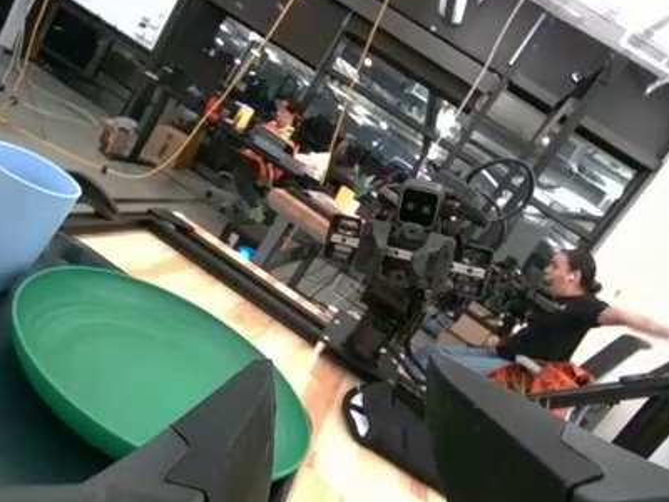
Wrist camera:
Question: How far is the plate near x=132, y=373 laterally from where the fingertips are?
Answer: left by 0.142 m

Question: Going 0.38 m along the direction the fingers point: short of the plate near x=132, y=373 still?
Answer: no

